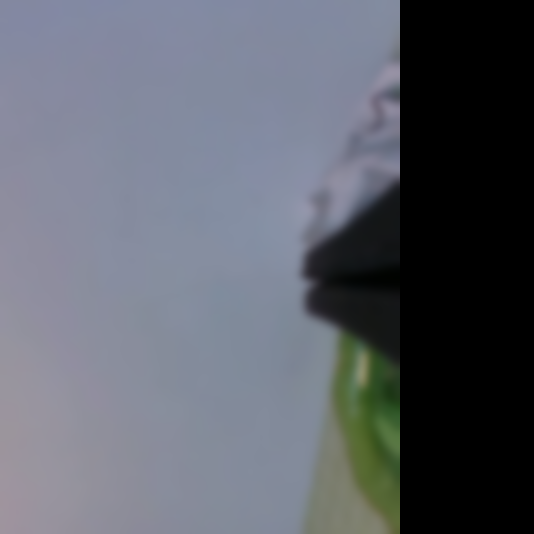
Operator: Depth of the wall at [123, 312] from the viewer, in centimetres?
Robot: approx. 50.4 cm
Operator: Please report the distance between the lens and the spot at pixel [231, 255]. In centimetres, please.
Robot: approx. 52.9 cm
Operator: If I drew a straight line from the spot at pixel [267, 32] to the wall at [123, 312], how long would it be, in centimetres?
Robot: approx. 26.7 cm
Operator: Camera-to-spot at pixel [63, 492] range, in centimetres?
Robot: approx. 53.0 cm
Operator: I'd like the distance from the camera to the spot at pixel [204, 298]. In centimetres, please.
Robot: approx. 53.1 cm
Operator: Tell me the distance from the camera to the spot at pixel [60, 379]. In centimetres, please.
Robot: approx. 49.9 cm
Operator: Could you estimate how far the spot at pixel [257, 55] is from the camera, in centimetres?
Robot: approx. 48.9 cm
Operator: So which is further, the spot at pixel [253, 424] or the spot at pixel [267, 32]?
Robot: the spot at pixel [253, 424]
